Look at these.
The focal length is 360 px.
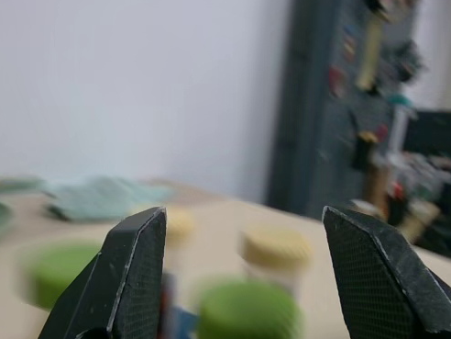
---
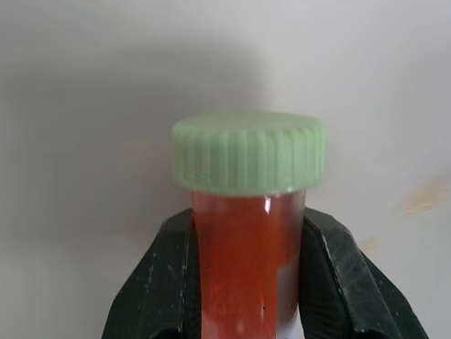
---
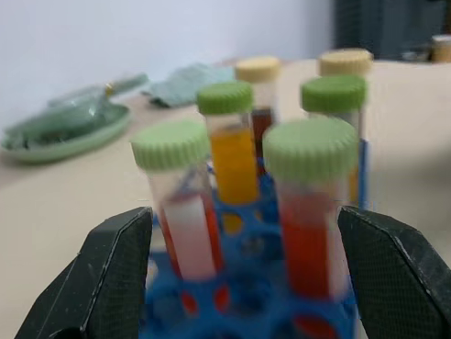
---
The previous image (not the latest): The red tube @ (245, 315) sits 7.8 cm from the camera.
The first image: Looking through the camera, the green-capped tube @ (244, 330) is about 10.0 cm away.
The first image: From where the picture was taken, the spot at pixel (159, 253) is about 10.2 cm away.
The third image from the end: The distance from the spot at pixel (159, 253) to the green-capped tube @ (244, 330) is 3.2 cm.
